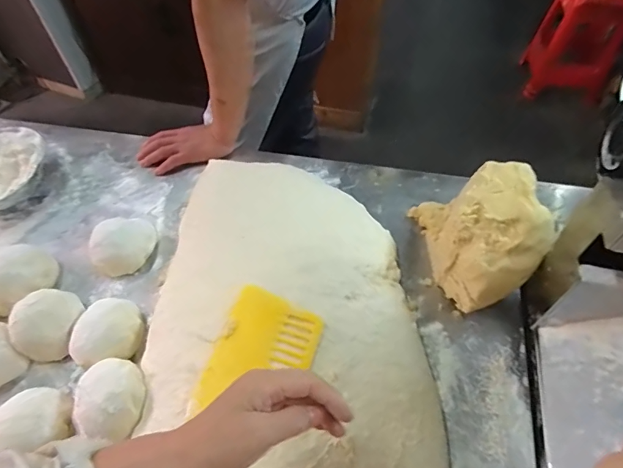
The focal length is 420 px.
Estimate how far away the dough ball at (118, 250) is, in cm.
65.3
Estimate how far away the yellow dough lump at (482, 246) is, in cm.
59.3
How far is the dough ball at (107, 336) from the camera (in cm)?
56.6
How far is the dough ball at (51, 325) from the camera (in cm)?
57.7
